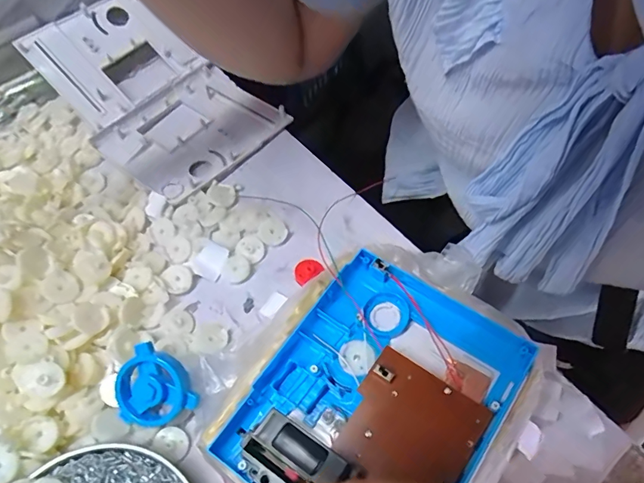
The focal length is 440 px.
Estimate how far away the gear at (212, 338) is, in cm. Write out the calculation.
Opposite edges: (191, 338), (229, 338)
Physical size ≈ 2.8 cm
Size in pixels = 229 − 191 = 38 px
Distance = focal length × physical size / size in pixels = 440 × 2.8 / 38 = 32.4 cm
